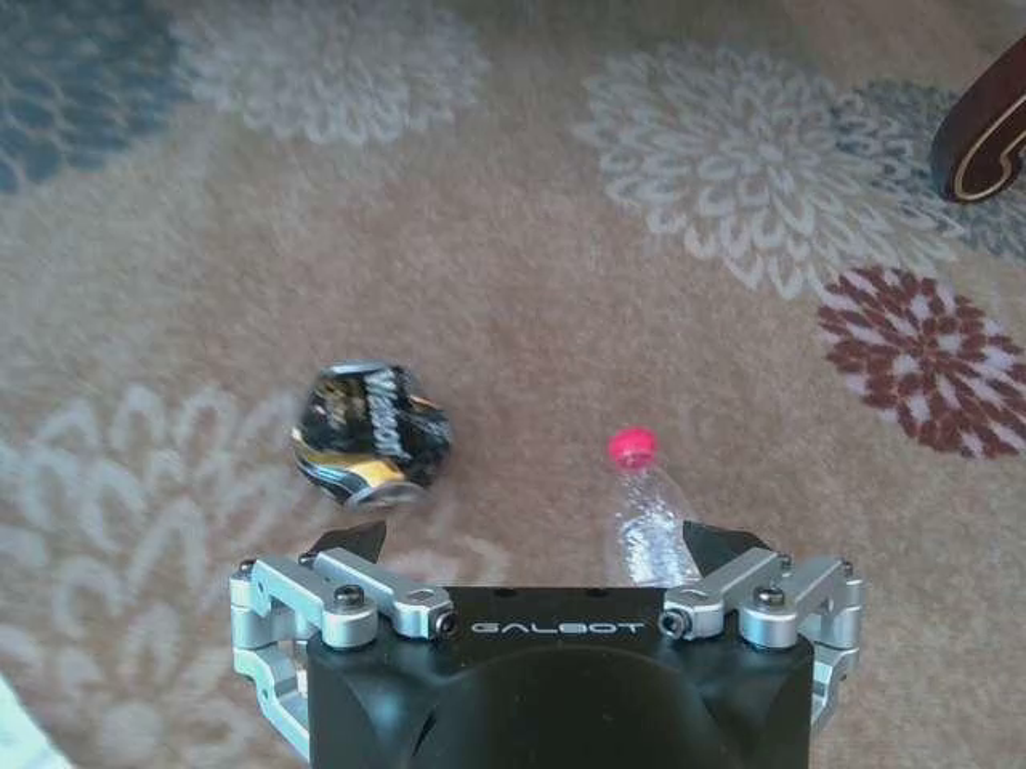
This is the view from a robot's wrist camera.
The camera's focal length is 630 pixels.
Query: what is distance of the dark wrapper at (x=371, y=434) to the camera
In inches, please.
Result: Approximately 16.0 in.
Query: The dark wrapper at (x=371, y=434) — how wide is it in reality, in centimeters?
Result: Approximately 9.8 cm.
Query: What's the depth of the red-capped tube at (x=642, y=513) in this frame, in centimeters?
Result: Approximately 42.9 cm.
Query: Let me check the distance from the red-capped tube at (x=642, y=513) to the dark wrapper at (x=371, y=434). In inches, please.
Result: Approximately 7.5 in.
